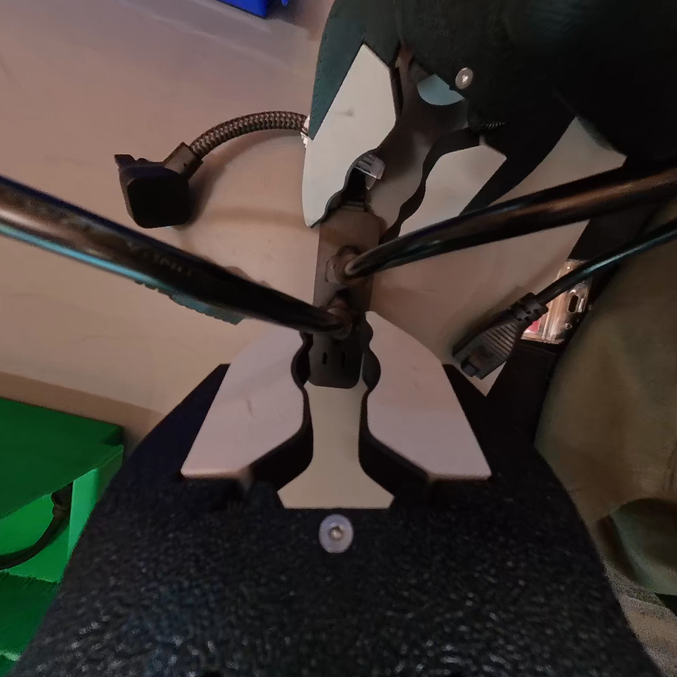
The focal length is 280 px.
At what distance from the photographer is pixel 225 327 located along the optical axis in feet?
0.712

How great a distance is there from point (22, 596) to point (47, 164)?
0.366m

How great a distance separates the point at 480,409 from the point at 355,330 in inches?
4.79

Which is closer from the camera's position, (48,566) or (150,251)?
(150,251)

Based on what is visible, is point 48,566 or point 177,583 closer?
point 177,583

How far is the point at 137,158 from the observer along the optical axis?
186mm

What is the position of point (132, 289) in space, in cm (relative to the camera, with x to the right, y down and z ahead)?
(-15.1, -3.6, 20.8)

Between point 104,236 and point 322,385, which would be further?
point 322,385

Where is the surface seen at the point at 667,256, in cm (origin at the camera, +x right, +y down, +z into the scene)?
(24.0, -6.0, 20.7)

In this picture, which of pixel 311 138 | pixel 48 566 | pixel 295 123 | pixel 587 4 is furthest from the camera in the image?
pixel 48 566

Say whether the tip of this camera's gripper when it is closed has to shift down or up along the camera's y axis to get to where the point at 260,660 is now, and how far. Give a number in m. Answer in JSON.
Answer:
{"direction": "down", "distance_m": 0.052}

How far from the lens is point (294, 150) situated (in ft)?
0.616

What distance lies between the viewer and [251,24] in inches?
6.69

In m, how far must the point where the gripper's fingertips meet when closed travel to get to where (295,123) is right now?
0.123

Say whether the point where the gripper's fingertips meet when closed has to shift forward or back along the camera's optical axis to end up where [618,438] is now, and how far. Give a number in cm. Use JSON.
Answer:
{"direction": "forward", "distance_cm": 8.4}

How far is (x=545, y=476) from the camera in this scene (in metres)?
0.062

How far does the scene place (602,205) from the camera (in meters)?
0.053

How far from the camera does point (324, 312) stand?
0.273ft

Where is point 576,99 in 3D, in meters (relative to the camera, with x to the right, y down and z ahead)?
(0.038, -0.038, 0.045)

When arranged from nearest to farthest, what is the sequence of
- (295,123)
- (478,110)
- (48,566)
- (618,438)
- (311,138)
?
(478,110), (311,138), (295,123), (618,438), (48,566)

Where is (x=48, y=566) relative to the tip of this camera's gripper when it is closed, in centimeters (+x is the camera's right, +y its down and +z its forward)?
(-27.2, 22.5, 12.3)

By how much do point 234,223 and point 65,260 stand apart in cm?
12.3

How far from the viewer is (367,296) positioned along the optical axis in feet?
0.636

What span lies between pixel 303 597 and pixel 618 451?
301 mm

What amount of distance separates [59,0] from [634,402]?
464 mm

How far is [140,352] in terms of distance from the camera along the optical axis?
22.0 cm

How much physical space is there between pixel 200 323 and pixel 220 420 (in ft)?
0.537
